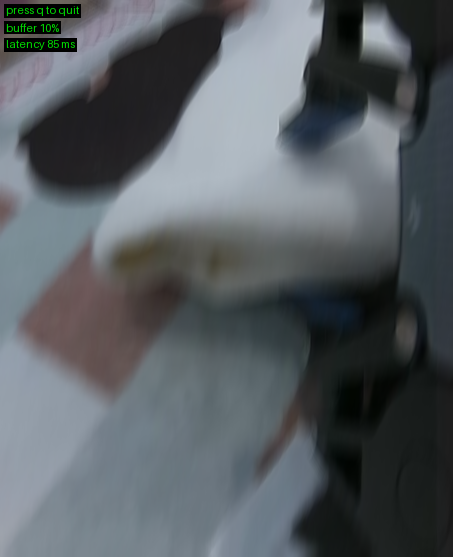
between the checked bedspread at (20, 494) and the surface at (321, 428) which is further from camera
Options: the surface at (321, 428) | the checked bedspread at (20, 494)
the checked bedspread at (20, 494)
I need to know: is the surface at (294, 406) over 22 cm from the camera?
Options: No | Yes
No
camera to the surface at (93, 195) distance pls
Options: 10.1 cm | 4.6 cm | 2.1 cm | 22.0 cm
22.0 cm
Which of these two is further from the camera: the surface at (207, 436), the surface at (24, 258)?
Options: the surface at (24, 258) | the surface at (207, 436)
the surface at (24, 258)
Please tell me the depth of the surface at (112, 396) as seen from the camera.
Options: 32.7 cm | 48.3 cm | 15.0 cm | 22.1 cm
15.0 cm
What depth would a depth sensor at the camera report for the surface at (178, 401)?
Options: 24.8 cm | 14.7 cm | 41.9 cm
14.7 cm
